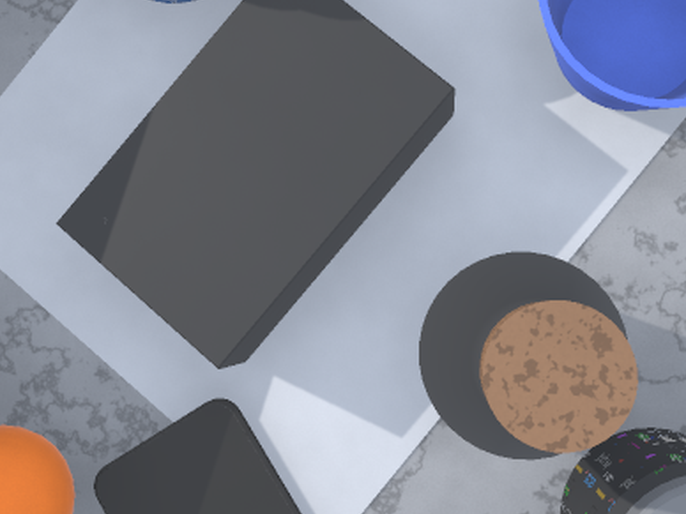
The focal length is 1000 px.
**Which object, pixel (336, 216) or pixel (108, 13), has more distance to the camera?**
That would be pixel (108, 13).

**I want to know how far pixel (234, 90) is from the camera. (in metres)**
Approximately 0.391 m.

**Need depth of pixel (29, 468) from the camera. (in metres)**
It's about 0.402 m away.

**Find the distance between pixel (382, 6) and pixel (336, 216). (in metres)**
0.115 m or so.

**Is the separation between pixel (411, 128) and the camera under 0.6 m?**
Yes

